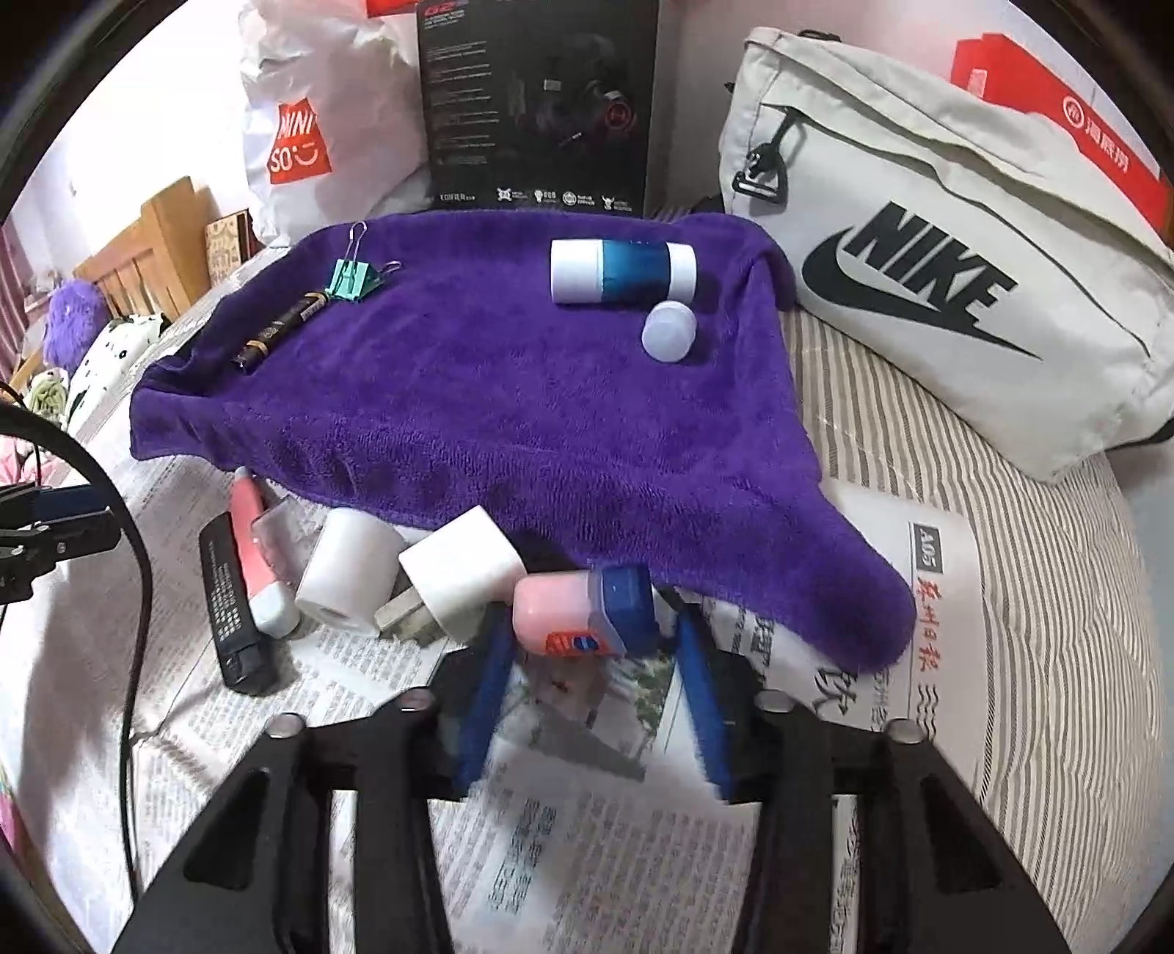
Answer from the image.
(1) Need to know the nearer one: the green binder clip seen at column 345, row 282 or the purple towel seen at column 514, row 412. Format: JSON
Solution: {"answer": "purple towel"}
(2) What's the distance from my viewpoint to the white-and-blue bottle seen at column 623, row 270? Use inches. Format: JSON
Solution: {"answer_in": 8.2}
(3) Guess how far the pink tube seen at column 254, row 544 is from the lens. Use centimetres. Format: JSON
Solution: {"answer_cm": 13.1}
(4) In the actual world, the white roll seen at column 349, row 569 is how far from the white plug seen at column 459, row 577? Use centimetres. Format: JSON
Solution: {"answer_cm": 3.4}
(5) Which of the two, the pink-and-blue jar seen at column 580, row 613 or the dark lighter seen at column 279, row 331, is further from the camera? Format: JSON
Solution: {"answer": "dark lighter"}
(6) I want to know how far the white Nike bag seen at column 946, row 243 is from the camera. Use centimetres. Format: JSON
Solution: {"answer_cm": 15.0}
